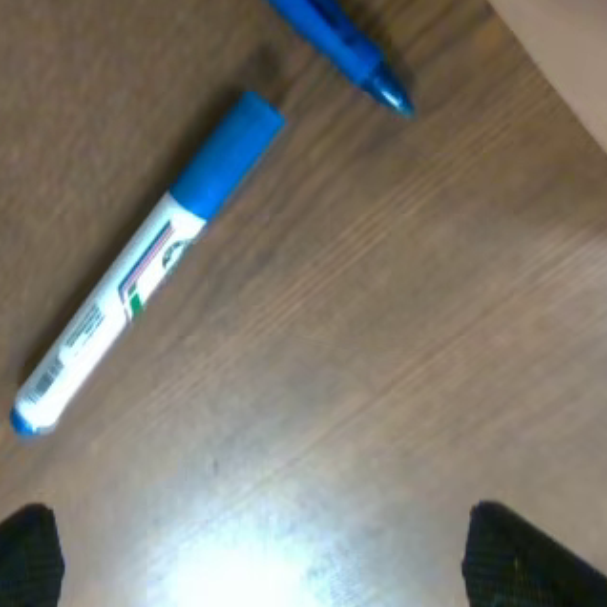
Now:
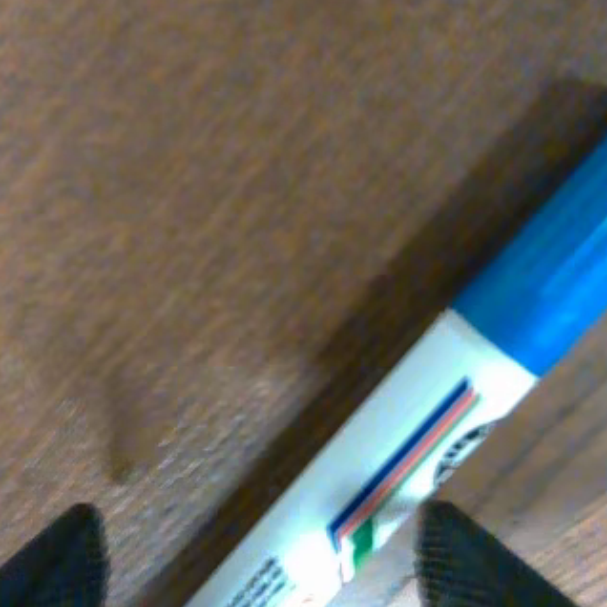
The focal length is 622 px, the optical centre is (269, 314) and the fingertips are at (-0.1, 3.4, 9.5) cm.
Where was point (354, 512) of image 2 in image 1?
[127, 281]
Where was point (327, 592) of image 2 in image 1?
[120, 321]
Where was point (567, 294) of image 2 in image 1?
[214, 186]
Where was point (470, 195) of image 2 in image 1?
[183, 137]
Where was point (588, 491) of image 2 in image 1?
[245, 277]
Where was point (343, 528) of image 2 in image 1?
[123, 289]
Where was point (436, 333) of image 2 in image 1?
[160, 202]
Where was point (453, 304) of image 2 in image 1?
[168, 188]
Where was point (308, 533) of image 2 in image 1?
[109, 291]
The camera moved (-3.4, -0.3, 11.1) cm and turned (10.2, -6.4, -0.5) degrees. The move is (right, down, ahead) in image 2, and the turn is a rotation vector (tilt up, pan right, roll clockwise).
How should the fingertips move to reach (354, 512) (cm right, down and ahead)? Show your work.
Same point in image 1: (127, 281)
Lens distortion: small
With the camera's turn undone = (127, 281) rotated by (-10.2, 6.4, 0.5) degrees = (198, 391)
Shift in x = 198 - 354 = -156 px
Pixels from centre = 198 - 269 = -71 px
Depth = (focal length * move right - pixels from centre * move ahead) / shift = (622 * (-3.4) - (-71) * 11.1) / (-156) = (-2114.8 - (-788.1)) / (-156) = -1326.7 / (-156) = 8.5 cm
Right of the camera = (x - centre x) * depth / focal length = (354 - 269) * 8.5 / 622 = 1.2 cm
Down from the camera = (y - centre y) * depth / focal length = (512 - 314) * 8.5 / 622 = 2.7 cm
Offset = (right, down, depth) - fingertips = (1.2, 2.7, 8.5) - (-0.1, 3.4, 9.5) = (1.3, -0.7, -1.0) cm
Would the fingertips close on that exact spot? maybe
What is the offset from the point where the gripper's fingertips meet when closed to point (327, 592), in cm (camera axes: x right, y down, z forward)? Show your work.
Same point in image 1: (120, 321)
Lens distortion: small
With the camera's turn undone = (120, 321) rotated by (-10.2, 6.4, 0.5) degrees = (190, 431)
Shift in y = 431 - 592 = -161 px
Pixels from centre = 431 - 314 = 117 px
Depth = (focal length * move down - pixels from centre * move ahead) / shift = (622 * (-0.3) - 117 * 11.1) / (-161) = (-186.6 - 1298.7) / (-161) = -1485.3 / (-161) = 9.2 cm
Right of the camera = (x - centre x) * depth / focal length = (327 - 269) * 9.2 / 622 = 0.9 cm
Down from the camera = (y - centre y) * depth / focal length = (592 - 314) * 9.2 / 622 = 4.1 cm
Offset = (right, down, depth) - fingertips = (0.9, 4.1, 9.2) - (-0.1, 3.4, 9.5) = (1.0, 0.7, -0.3) cm
Would the fingertips close on that exact spot? yes
